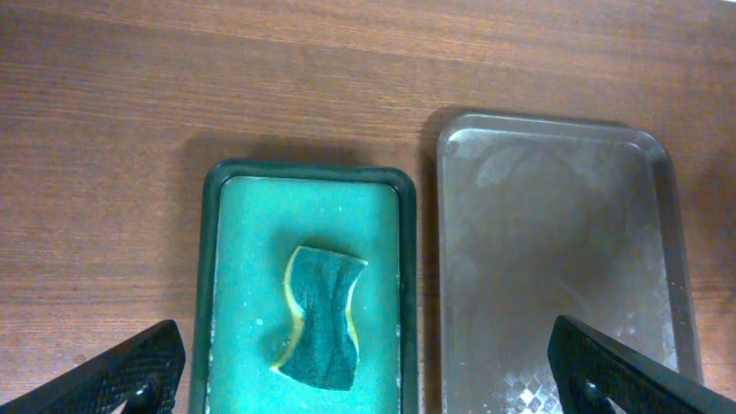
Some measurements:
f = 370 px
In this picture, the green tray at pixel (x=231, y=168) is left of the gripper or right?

left

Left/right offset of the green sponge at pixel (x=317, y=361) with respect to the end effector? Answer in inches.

left by 1.7 inches

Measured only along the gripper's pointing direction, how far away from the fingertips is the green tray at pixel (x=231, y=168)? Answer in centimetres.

25.1 centimetres

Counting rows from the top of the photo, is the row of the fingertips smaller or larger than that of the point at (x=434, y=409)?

smaller

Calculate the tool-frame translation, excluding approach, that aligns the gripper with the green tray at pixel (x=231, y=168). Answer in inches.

left by 5.0 inches; down by 1.8 inches

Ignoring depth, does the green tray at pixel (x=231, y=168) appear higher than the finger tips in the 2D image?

yes

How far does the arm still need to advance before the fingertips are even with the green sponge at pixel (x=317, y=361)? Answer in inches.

6.2 inches

